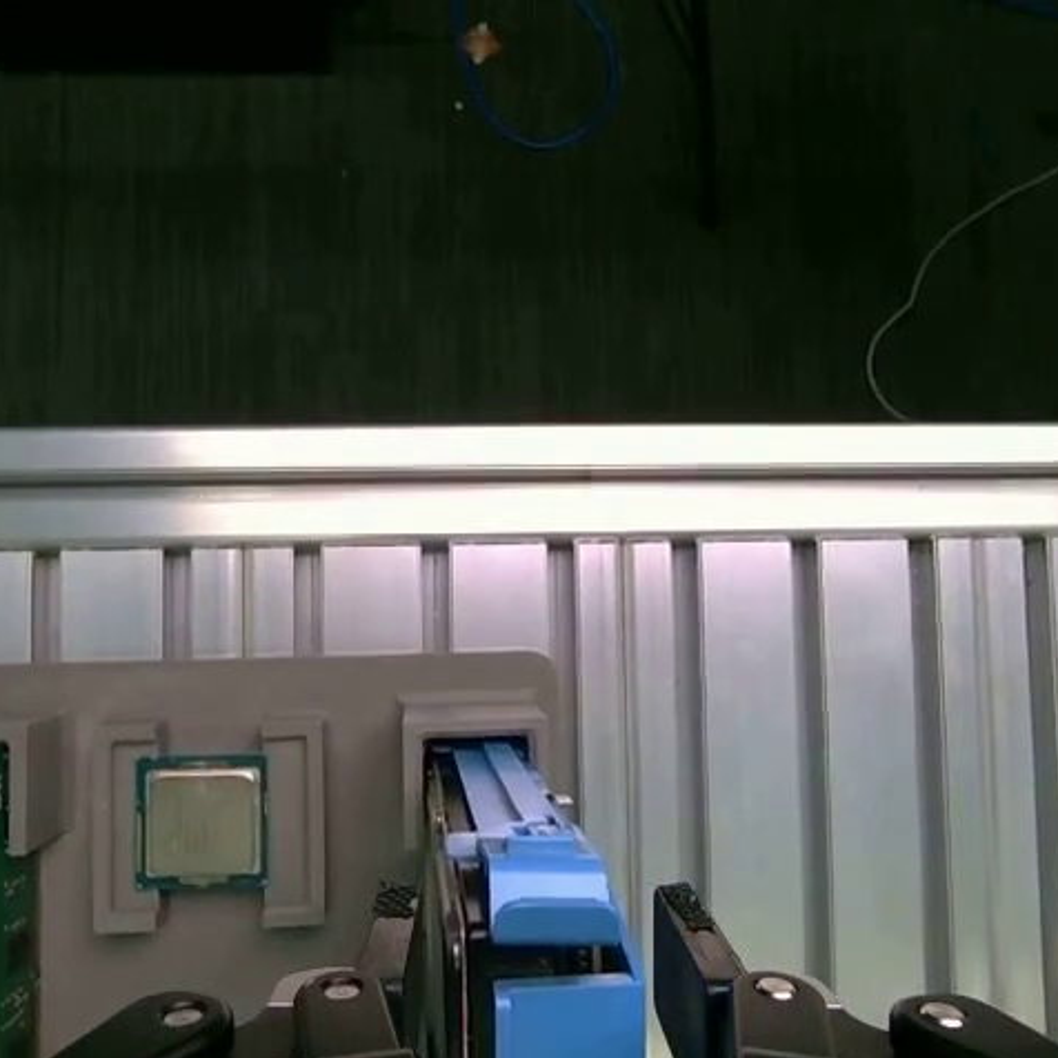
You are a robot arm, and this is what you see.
1. Tell me the width of the processor chip in the real world. Give it in mm.
35mm.
2. Using depth, how far is the green memory stick at pixel (7, 876) from the processor chip at pixel (201, 801)? Give it in mm.
54mm.
